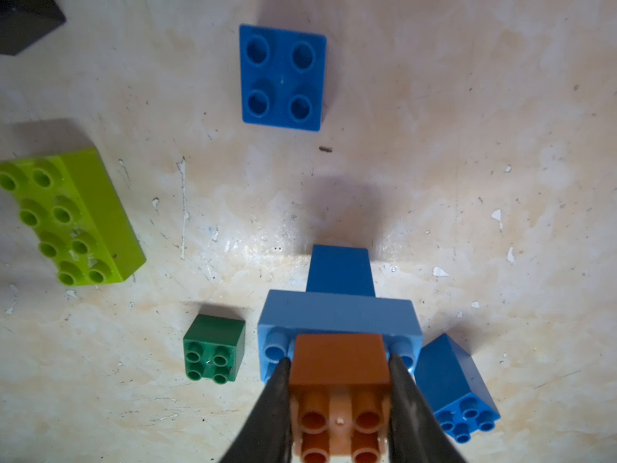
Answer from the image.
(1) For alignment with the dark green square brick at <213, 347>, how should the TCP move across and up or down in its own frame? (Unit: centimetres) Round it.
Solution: It's 8 cm to the left and 5 cm down.
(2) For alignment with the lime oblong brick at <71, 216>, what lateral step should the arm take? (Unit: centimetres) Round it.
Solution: About 12 cm to the left, I think.
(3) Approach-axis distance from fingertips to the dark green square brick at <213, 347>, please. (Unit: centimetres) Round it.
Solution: 5 cm or so.
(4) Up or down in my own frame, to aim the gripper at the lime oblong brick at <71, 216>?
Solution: To aim directly at the lime oblong brick at <71, 216>, the end effector must shift, in its own frame, up.
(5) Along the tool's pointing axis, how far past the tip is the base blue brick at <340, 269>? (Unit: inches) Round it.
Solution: Approx. 2 in.
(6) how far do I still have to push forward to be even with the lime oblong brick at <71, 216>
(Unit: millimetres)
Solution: Close to 43 mm.
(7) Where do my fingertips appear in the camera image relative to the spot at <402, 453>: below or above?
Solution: The fingertips appear above the spot at <402, 453> in the camera image.
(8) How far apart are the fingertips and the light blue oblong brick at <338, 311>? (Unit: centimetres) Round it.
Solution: It's 2 cm.
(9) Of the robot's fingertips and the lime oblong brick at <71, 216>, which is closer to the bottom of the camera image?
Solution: The robot's fingertips are closer to the bottom edge than the lime oblong brick at <71, 216>.
